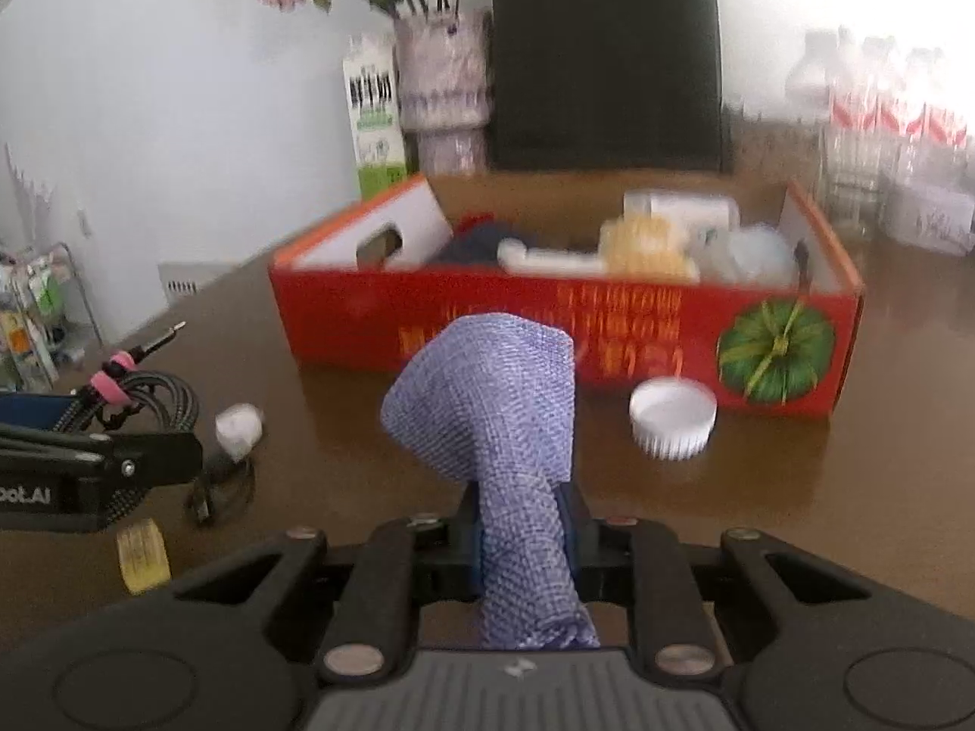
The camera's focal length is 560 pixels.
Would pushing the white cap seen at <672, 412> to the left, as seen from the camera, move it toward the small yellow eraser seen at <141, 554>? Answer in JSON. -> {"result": "yes"}
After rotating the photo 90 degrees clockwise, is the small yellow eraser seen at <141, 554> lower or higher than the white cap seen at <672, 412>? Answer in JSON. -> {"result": "higher"}
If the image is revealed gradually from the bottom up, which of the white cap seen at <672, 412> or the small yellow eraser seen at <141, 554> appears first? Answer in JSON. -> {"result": "the small yellow eraser"}
